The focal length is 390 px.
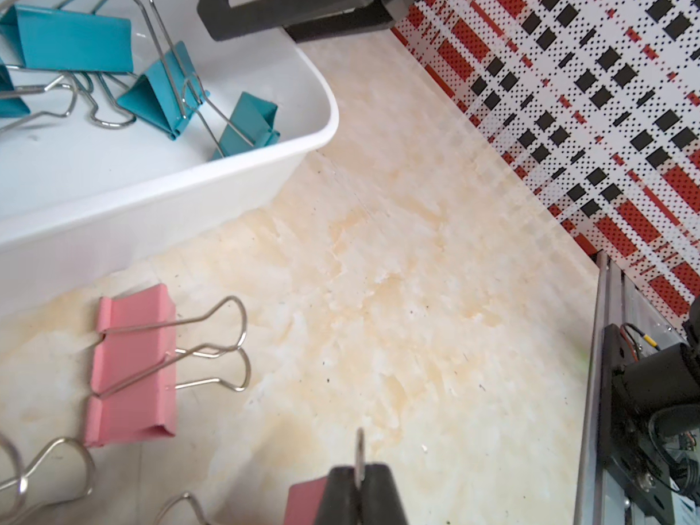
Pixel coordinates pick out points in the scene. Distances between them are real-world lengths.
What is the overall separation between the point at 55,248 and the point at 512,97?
63.0 centimetres

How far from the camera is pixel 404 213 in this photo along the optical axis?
326 mm

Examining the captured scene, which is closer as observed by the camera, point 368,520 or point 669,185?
point 368,520

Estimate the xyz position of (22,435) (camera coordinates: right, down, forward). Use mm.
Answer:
(-102, 50, 120)

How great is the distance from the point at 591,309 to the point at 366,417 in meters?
0.369

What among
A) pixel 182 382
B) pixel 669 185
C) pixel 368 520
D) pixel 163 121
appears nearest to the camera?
pixel 368 520

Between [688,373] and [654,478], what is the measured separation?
83 mm

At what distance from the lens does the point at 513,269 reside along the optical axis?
0.385 meters

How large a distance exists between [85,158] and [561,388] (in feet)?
1.165

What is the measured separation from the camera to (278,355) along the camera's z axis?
185mm

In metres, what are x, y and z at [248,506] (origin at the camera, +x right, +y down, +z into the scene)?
(-0.038, 0.086, 0.143)

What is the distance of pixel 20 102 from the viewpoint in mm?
174

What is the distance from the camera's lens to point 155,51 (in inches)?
9.82

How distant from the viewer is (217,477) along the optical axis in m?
0.143

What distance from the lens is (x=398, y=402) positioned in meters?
0.211

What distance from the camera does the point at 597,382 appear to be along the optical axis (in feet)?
1.156

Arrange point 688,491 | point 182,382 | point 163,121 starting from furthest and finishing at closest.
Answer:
point 688,491, point 163,121, point 182,382

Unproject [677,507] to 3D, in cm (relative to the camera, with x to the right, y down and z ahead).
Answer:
(26.5, 18.6, 30.4)

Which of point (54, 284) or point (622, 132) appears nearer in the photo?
point (54, 284)

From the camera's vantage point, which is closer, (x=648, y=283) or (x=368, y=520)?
(x=368, y=520)

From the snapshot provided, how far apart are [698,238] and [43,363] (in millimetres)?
719

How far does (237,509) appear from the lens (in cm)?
14.0

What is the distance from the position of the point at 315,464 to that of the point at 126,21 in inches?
9.11
